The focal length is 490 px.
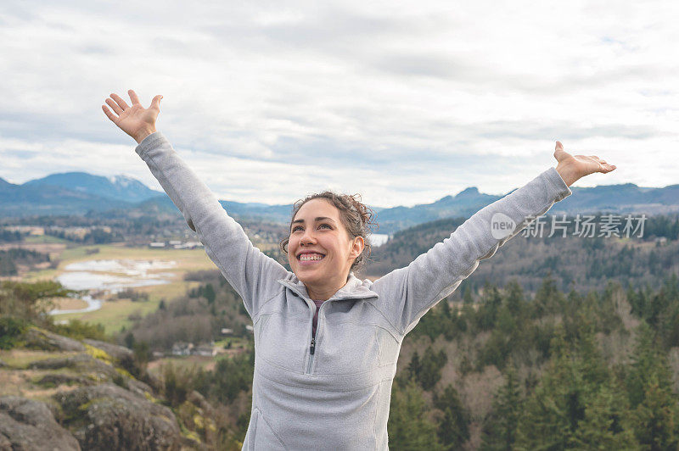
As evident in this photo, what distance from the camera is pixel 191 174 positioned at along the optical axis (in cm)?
257

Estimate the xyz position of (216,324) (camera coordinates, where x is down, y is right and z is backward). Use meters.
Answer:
(15.48, -19.20, -76.88)

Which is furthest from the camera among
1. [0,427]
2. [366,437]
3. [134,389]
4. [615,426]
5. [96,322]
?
[96,322]

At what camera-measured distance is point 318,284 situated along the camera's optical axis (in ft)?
7.74

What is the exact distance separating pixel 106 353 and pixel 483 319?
158ft

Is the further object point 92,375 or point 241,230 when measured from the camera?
point 92,375

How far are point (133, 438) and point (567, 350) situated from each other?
130 feet

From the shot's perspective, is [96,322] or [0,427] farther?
[96,322]

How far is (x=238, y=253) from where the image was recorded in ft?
8.23

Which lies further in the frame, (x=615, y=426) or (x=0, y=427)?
(x=615, y=426)

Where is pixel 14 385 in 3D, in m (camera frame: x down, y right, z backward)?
(2.81, -5.72, -8.63)

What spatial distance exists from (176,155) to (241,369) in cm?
4432

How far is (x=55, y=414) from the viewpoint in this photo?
8.09m

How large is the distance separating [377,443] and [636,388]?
1309 inches

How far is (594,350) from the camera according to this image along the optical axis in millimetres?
33156

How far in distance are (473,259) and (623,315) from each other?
6026cm

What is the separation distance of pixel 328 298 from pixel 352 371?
426mm

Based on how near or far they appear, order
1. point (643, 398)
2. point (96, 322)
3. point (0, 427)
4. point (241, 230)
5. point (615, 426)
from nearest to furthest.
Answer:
point (241, 230) < point (0, 427) < point (615, 426) < point (643, 398) < point (96, 322)

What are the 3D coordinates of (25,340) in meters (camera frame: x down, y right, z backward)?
(2.63, -7.19, -11.23)

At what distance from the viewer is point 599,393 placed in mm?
20797

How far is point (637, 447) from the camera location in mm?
19688

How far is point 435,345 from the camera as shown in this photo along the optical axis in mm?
50594

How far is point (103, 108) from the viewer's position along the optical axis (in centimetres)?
268
